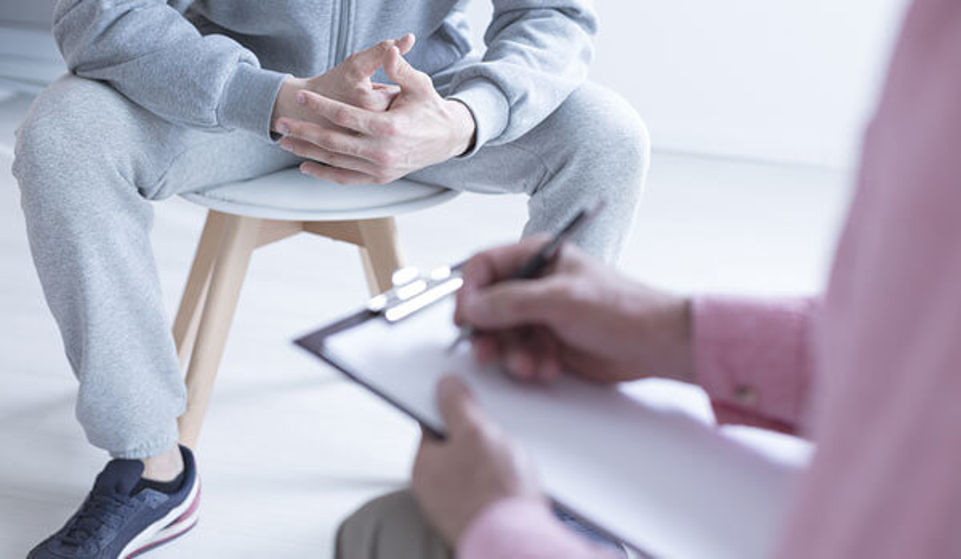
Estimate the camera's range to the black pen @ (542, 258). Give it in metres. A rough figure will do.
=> roughly 0.88 metres
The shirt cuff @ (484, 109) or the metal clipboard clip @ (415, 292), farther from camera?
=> the shirt cuff
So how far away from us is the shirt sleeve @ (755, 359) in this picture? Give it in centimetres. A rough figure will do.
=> roughly 86 centimetres
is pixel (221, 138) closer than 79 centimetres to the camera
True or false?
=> false
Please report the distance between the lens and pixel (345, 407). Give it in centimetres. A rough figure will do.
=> roughly 167 centimetres
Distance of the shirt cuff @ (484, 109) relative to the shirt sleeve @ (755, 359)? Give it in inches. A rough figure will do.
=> roughly 22 inches
